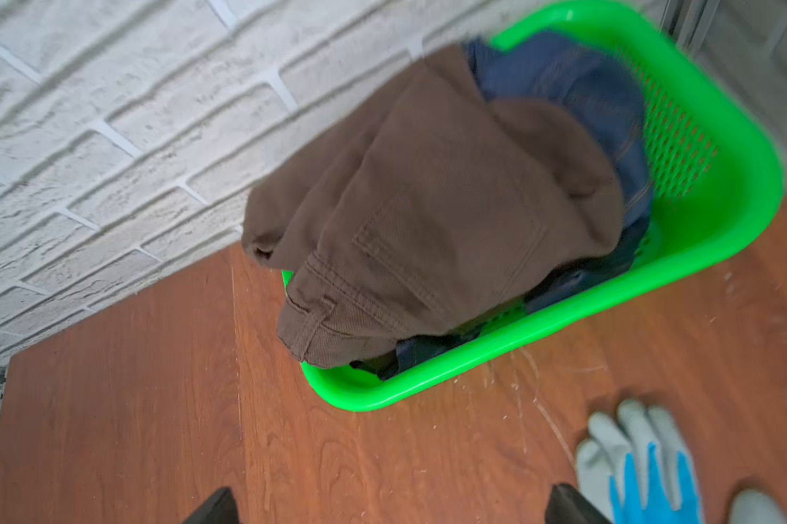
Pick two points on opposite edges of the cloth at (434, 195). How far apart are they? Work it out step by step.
Real size ≈ 25.8 cm
Edge pixels: (286, 269), (580, 124)
Apparent size = √((580 - 286)² + (269 - 124)²) = 328 px
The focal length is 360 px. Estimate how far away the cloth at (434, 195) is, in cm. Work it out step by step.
Depth = focal length × real size / apparent size = 360 × 25.8 / 328 = 28.3 cm
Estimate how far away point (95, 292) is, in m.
0.583
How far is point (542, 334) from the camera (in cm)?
24.7
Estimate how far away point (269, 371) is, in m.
0.451
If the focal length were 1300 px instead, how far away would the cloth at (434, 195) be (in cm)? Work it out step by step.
Depth = focal length × real size / apparent size = 1300 × 25.8 / 328 = 102.3 cm
